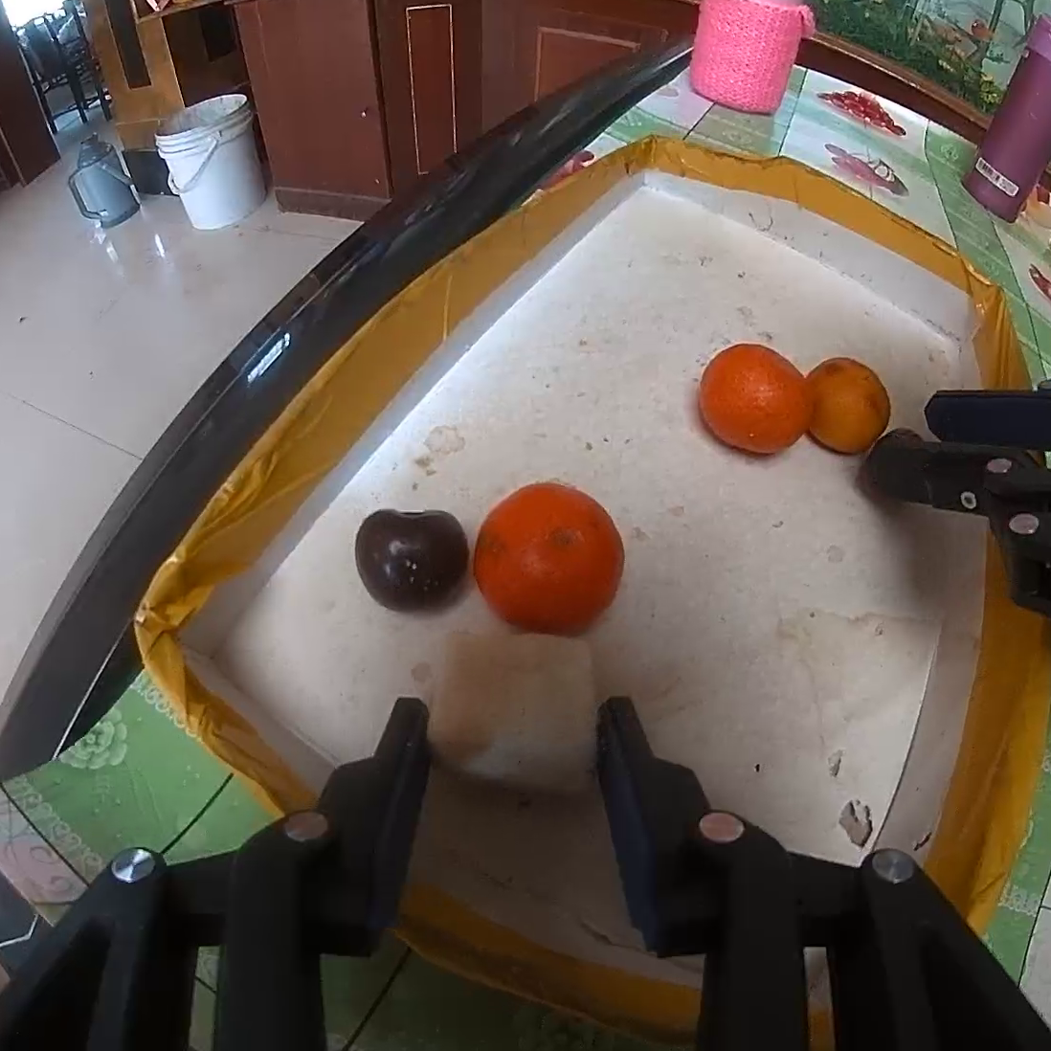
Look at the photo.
Order the dark plum at column 412, row 560 and the pale tan block at column 515, row 713 by distance to the camera: which is closest? The pale tan block
Can you estimate how wide the dark plum at column 412, row 560 actually is? Approximately 0.028 m
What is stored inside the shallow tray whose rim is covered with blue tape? The tape on the tray's rim is not blue but yellowish-brown, and the tray contains several round, fruit-like objects and a pale block.
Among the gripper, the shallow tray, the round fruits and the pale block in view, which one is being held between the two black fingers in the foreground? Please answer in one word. Block
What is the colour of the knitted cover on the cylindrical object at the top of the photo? The knitted cover is pink.
